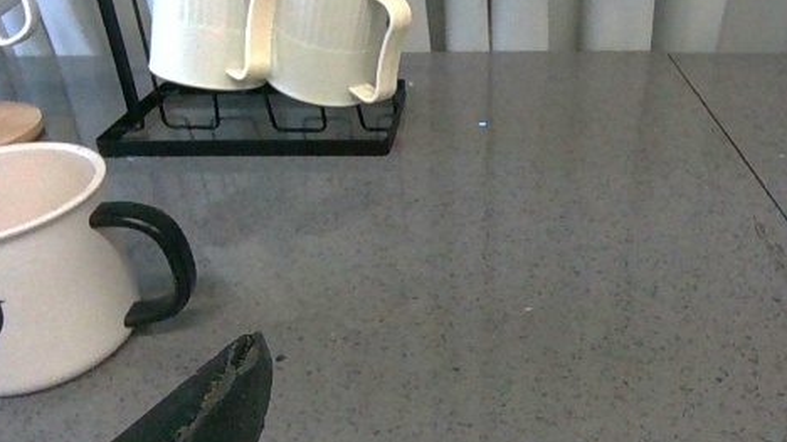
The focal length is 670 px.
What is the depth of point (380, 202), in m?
0.45
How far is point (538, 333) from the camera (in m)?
0.34
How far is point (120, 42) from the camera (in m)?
0.53
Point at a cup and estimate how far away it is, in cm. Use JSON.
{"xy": [34, 301], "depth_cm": 27.7}
